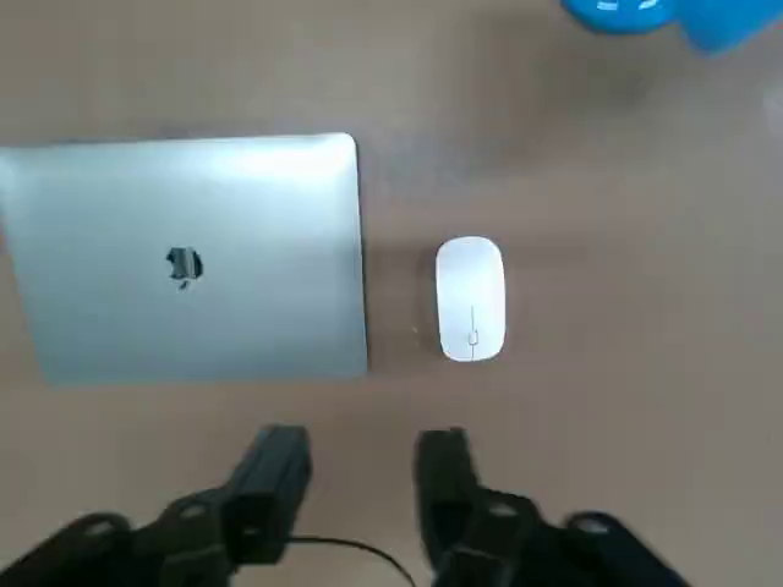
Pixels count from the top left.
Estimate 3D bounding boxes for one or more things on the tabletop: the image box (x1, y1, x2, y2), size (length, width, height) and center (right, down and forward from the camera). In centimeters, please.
1. white computer mouse: [436, 236, 505, 362], [10.8, 5.7, 1.7], [6.8, 0.5, 41.5] cm

